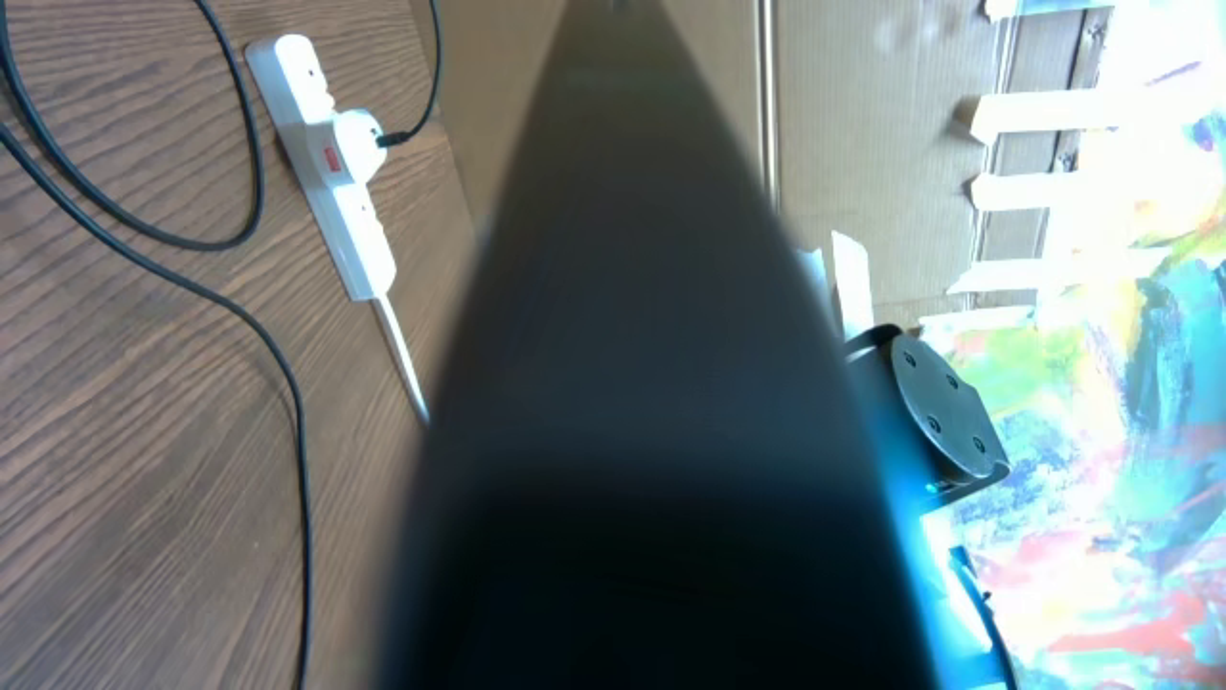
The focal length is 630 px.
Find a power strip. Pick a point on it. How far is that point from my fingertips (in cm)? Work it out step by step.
Where the fingertips would meet: pixel (608, 566), depth ~ 9.5 cm
Power strip: pixel (338, 156), depth ~ 45.0 cm
Forward = object depth - fingertip depth = 45.0 - 9.5 = 35.5 cm
Right of the fingertips ~ -20.0 cm
Down from the fingertips ~ -17.2 cm
Straight-line distance = sqrt(forward**2 + right**2 + down**2) = sqrt(35.5**2 + (-20.0)**2 + (-17.2)**2) = 44.2 cm
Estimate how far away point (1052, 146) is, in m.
0.866
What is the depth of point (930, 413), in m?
0.216
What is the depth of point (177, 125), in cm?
35.8
